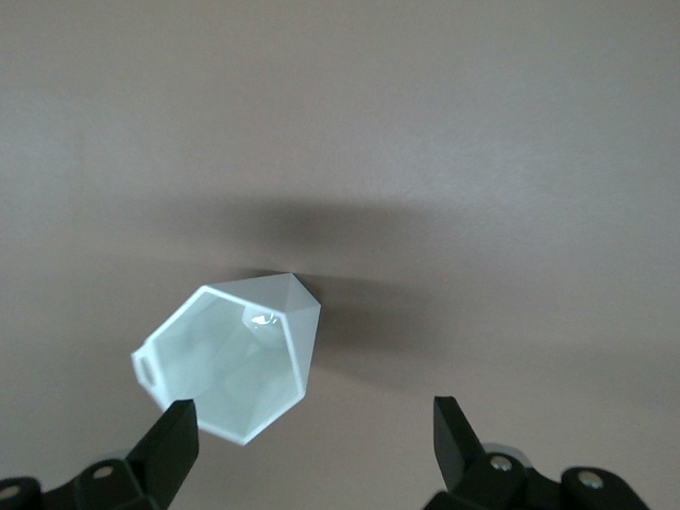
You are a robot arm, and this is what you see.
Query: In gripper-forward terms, how far away is the white faceted cup from the tips? Tell me briefly.
Result: Something like 134 mm.
Query: Which way is the white faceted cup from the gripper, left or right? Tell me briefly.
Result: Easy: left.
